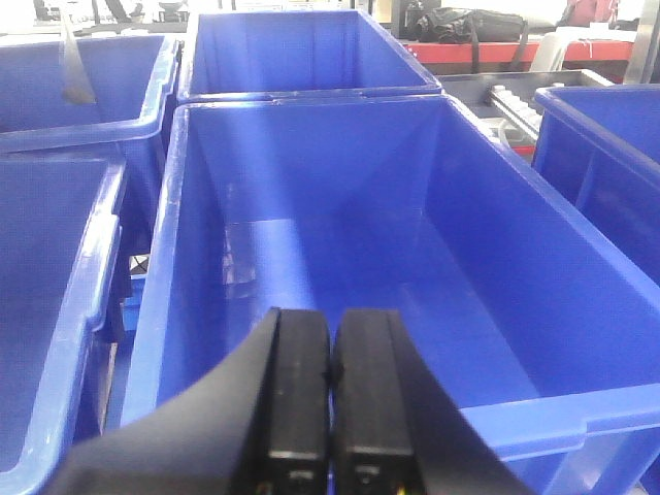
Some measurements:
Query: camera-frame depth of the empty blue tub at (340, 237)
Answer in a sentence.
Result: From the lens, the empty blue tub at (340, 237) is about 27.0in away.
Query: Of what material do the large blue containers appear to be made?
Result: Apparently plastic.
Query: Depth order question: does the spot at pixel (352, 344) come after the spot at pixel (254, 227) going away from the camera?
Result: No
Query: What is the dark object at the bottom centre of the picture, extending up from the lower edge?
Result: It appears to be the blurred, dark fingers of the gripper.
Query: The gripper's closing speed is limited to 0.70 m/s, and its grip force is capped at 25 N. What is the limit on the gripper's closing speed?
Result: 0.70 m/s
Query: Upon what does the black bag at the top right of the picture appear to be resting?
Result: The black bag appears to be resting on a red surface.
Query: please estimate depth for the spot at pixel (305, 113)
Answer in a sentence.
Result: The spot at pixel (305, 113) appears at a camera distance of 25.2in.
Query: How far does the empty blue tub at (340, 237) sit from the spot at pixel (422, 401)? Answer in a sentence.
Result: The direct distance between the spot at pixel (422, 401) and the empty blue tub at (340, 237) works out to 23.7in.
